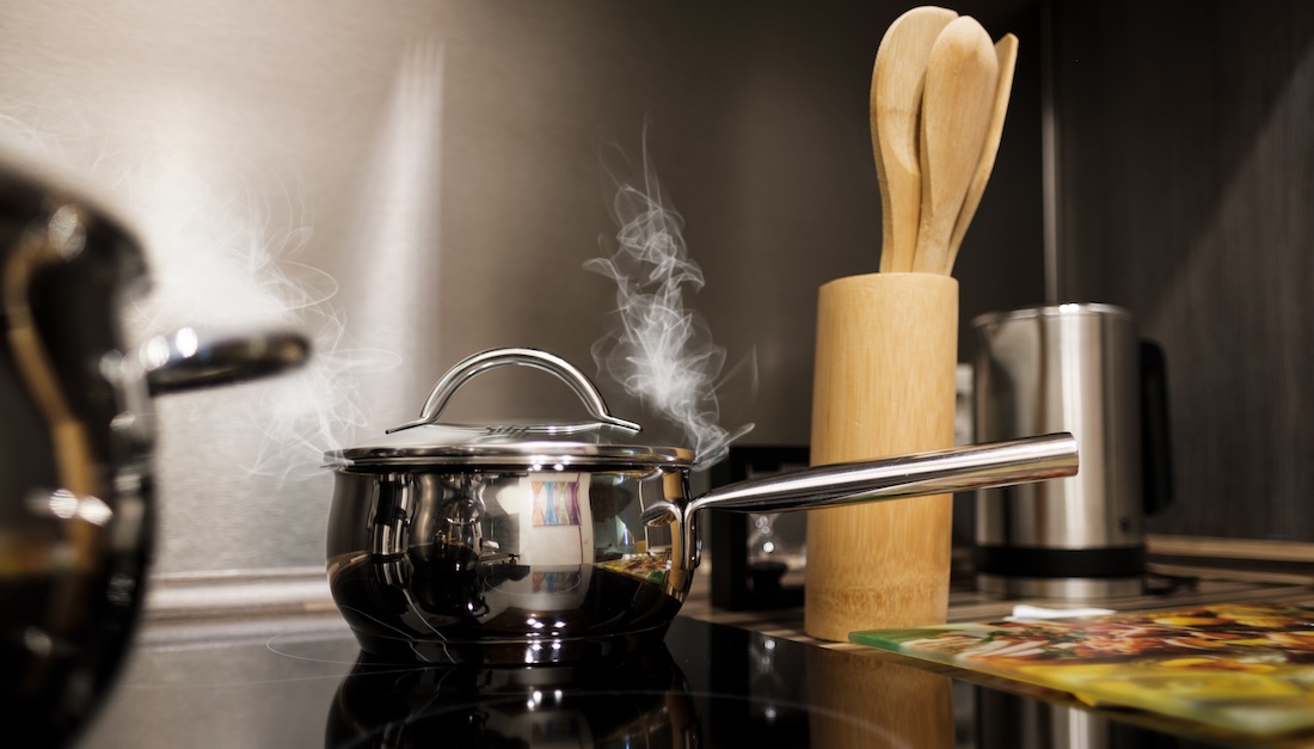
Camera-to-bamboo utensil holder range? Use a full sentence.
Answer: In camera coordinates, the bamboo utensil holder has a depth of 648 millimeters.
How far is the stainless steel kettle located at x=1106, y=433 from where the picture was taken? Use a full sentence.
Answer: Looking through the camera, the stainless steel kettle located at x=1106, y=433 is about 836 millimeters away.
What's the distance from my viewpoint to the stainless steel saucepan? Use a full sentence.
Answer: Measured from the camera, the stainless steel saucepan is 543 millimeters away.
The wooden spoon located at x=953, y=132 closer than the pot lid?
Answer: No.
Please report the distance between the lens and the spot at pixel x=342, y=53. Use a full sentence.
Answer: The scene depth at the spot at pixel x=342, y=53 is 784 millimeters.
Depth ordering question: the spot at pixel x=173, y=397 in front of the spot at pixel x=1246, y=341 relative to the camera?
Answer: Yes.
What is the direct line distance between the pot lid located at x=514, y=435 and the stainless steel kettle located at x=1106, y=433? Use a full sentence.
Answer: The pot lid located at x=514, y=435 and the stainless steel kettle located at x=1106, y=433 sit about 453 millimeters from each other.
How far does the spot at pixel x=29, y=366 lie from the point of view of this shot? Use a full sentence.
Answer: In camera coordinates, the spot at pixel x=29, y=366 has a depth of 690 millimeters.
